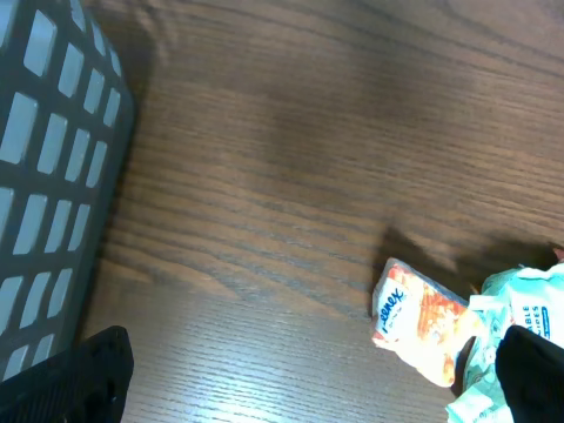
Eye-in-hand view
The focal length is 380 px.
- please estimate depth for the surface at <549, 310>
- About 21 centimetres
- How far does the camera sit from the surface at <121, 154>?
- About 27 centimetres
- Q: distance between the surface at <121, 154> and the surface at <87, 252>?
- About 7 centimetres
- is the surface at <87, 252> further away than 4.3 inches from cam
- Yes
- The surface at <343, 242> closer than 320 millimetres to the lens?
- Yes
